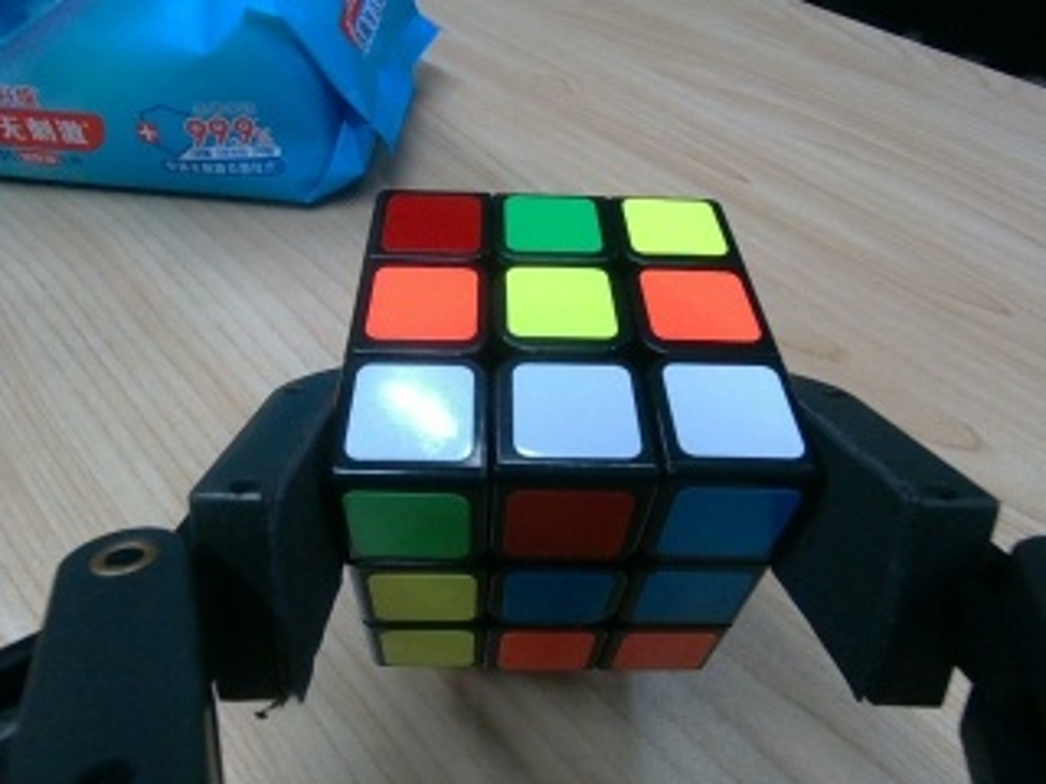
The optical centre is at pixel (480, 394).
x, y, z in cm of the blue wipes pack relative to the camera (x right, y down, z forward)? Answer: (-7.3, -8.9, 21.3)
